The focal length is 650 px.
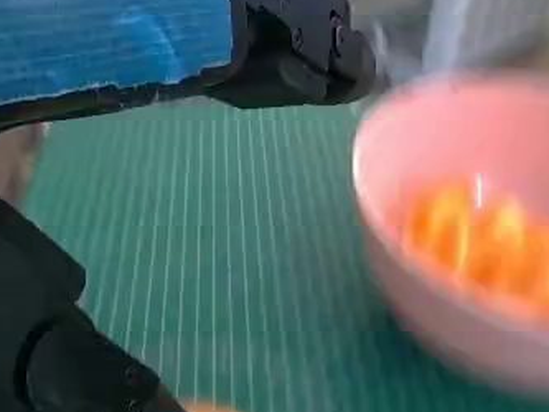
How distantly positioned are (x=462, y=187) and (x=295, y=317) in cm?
13.0

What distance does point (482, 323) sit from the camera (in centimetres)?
27.1

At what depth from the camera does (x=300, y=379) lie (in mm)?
350

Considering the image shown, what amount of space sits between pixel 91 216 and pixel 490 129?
267mm

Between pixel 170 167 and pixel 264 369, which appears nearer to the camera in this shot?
pixel 264 369

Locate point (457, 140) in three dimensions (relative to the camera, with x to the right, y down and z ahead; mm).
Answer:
(113, -41, 405)

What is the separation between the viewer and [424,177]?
402mm

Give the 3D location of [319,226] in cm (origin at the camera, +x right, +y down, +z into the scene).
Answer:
(3.0, 1.4, 44.3)

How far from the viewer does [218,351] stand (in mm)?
361

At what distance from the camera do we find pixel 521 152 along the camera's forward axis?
413 millimetres

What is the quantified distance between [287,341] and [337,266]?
0.225 ft

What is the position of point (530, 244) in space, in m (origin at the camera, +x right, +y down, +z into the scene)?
(0.139, 0.021, 0.362)

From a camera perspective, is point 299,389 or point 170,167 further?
point 170,167

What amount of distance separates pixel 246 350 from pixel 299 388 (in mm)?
36

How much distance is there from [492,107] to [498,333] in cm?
18.0

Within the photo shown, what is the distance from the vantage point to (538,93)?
403mm

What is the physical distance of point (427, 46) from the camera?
159.3 cm

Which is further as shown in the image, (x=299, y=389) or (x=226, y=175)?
(x=226, y=175)

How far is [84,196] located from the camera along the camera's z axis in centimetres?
45.2

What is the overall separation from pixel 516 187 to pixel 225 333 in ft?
0.679

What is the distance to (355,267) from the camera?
1.360ft
